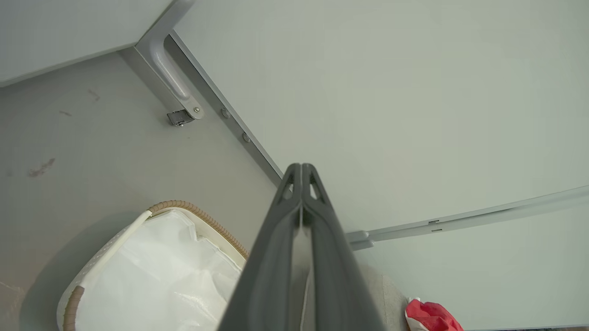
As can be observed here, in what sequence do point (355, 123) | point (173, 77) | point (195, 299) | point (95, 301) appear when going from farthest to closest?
point (355, 123)
point (173, 77)
point (195, 299)
point (95, 301)

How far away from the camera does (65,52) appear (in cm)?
32.1

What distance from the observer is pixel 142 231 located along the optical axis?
37.2cm

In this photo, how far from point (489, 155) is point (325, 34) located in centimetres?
55.0

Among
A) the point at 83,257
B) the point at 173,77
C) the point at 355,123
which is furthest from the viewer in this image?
the point at 355,123

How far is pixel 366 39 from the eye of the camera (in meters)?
0.498

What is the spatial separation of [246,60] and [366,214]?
26.08 inches

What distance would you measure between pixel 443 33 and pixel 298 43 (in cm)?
31.2

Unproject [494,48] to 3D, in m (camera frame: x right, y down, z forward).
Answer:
(0.414, -0.228, 0.445)

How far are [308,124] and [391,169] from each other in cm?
29.6

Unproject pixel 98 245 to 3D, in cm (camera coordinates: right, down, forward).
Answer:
(-34.5, 15.4, 37.8)

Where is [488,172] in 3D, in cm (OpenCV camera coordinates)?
(56.3, 4.1, 63.5)

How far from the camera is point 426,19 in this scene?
17.70 inches

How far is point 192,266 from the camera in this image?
44.6 centimetres

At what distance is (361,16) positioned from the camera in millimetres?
473

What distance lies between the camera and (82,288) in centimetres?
23.7

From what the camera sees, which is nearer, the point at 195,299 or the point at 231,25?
the point at 195,299

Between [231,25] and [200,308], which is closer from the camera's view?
[200,308]

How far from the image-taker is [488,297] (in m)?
0.998

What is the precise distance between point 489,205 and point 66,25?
1078 mm

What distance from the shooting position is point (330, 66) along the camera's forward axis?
0.551 m

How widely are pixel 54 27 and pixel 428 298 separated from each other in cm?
155.6

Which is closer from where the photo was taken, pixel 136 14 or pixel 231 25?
pixel 136 14
